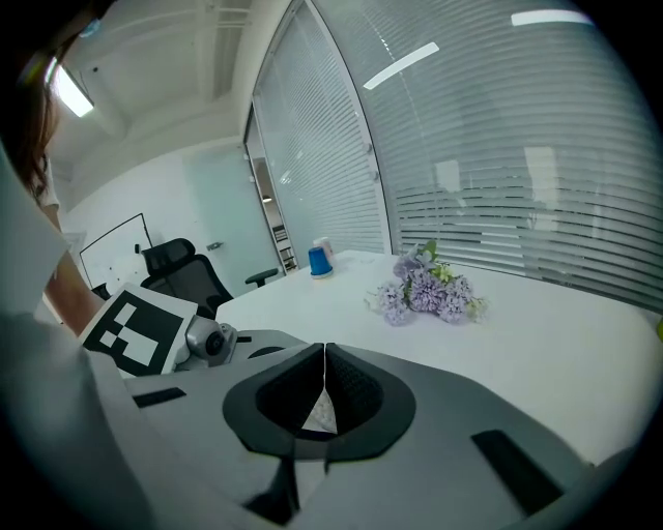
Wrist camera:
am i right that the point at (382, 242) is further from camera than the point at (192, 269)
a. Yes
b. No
b
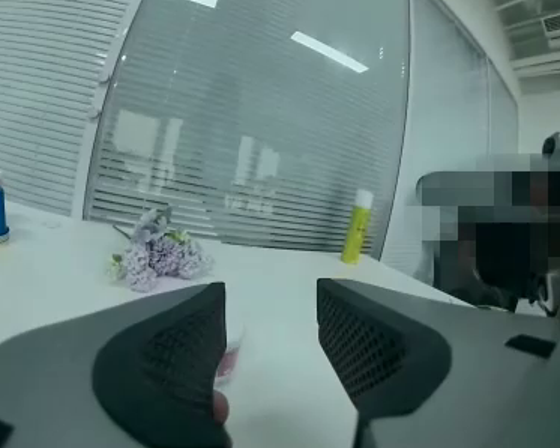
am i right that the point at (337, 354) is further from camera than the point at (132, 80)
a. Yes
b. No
b
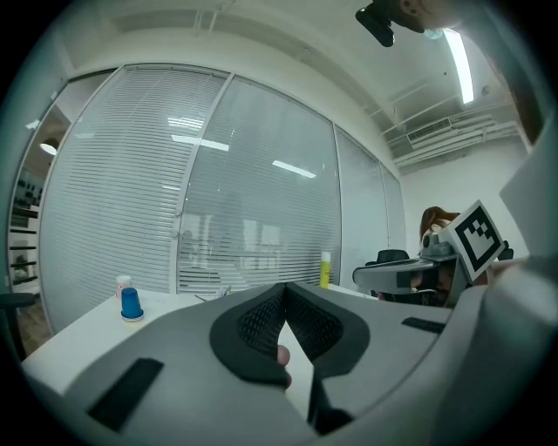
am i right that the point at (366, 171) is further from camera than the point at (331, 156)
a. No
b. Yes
b
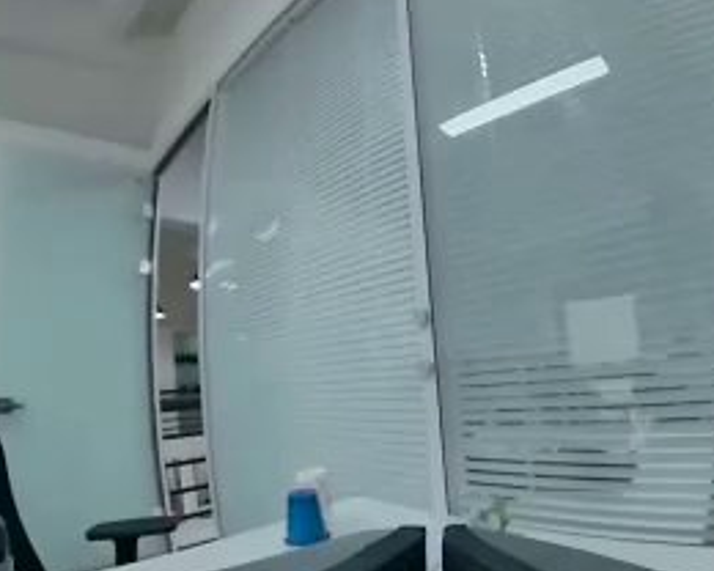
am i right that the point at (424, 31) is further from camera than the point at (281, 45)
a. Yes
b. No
b
